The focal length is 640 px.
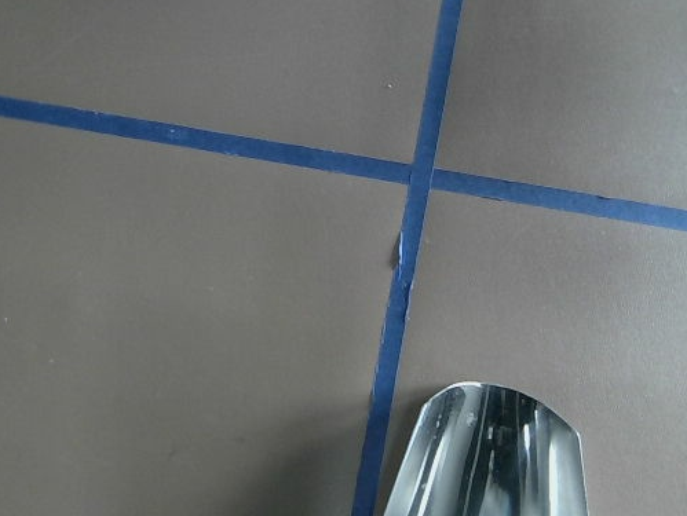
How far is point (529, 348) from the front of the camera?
30.2 cm

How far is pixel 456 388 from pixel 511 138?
125 mm

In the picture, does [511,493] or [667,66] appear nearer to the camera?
[511,493]

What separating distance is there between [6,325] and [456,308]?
218 millimetres

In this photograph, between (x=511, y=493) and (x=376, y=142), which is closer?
(x=511, y=493)

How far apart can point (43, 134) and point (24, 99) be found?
2.0cm

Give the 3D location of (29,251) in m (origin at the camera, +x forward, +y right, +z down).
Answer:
(0.317, -0.153, -0.003)

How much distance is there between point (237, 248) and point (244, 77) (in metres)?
0.085

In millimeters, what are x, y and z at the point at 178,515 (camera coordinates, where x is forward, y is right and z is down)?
(302, -78, 122)

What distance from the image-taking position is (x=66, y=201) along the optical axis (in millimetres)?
318

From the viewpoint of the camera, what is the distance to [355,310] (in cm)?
30.7

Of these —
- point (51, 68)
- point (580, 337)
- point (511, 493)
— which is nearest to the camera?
point (511, 493)

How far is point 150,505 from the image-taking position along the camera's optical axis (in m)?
0.303

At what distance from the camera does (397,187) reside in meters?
0.312

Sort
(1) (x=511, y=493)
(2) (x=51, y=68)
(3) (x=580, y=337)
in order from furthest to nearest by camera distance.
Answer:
(2) (x=51, y=68), (3) (x=580, y=337), (1) (x=511, y=493)

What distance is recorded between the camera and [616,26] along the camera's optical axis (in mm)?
314

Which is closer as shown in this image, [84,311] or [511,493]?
[511,493]

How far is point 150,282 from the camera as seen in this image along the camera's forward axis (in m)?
0.313

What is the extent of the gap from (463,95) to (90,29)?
0.189 metres

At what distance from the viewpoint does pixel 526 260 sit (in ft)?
1.002

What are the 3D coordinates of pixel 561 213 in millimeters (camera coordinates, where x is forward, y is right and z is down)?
(307, 106, -21)

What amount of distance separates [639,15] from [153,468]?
32.5cm

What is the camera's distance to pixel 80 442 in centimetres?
30.7
